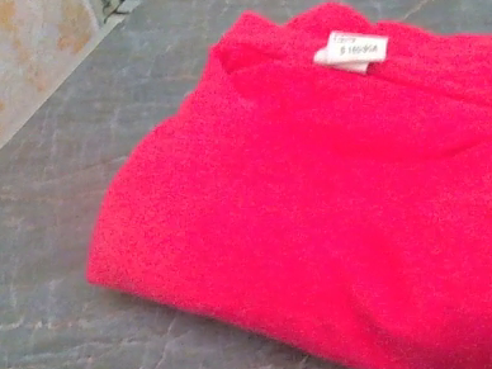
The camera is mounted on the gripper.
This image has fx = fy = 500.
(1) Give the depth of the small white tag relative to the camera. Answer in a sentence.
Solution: I'd estimate 20.4 cm.
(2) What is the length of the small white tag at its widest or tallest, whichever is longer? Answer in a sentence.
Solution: That's around 3.0 cm.
